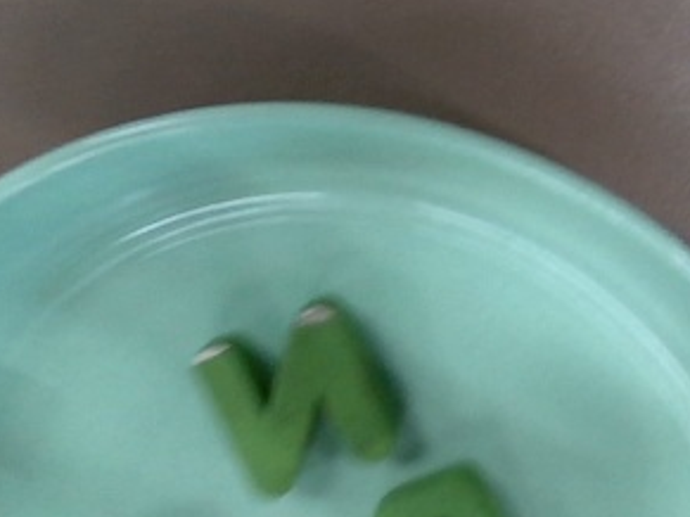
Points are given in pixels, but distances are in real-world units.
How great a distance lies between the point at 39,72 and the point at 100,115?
1.3cm

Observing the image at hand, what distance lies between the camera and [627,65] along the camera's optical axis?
0.154m

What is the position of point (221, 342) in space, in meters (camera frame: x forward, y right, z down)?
(0.176, -0.022, 0.016)

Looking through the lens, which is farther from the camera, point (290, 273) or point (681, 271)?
point (290, 273)

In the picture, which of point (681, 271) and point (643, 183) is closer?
point (681, 271)

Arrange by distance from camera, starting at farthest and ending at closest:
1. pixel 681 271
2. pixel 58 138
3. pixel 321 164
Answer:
1. pixel 58 138
2. pixel 321 164
3. pixel 681 271

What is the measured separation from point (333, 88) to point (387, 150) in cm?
2.6

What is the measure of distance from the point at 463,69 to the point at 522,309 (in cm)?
4.4

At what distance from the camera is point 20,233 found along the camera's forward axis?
0.166 meters

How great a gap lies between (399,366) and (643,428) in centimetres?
4.7

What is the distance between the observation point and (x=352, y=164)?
155 mm

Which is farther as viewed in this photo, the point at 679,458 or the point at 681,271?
the point at 679,458

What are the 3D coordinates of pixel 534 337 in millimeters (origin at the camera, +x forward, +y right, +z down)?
(164, 35, 14)

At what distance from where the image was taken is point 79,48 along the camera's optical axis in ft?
0.575

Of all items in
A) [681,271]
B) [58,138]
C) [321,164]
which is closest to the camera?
[681,271]

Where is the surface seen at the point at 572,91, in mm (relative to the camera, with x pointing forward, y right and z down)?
(157, 40, -29)

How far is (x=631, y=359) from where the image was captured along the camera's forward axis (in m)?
0.159

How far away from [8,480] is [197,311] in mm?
55

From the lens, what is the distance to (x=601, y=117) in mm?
157

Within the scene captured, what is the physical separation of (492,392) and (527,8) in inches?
2.72

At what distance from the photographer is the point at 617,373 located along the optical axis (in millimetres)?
161

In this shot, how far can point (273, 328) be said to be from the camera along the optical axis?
175 millimetres

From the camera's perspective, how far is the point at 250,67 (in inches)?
6.67
